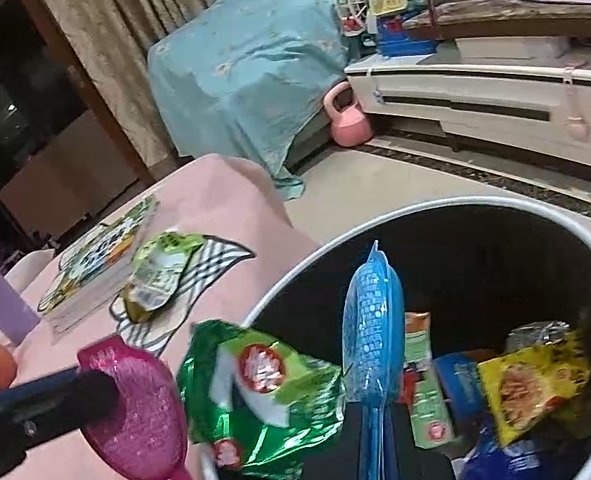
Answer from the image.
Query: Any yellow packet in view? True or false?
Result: true
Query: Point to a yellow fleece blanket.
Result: can't see any yellow fleece blanket
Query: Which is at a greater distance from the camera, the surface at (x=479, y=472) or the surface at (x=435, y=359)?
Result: the surface at (x=435, y=359)
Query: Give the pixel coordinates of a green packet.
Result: (x=259, y=396)
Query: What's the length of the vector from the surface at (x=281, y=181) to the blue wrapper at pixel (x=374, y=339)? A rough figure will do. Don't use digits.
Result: one hundred sixty-three centimetres
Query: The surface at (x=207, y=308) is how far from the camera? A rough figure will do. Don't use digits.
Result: thirty-three centimetres
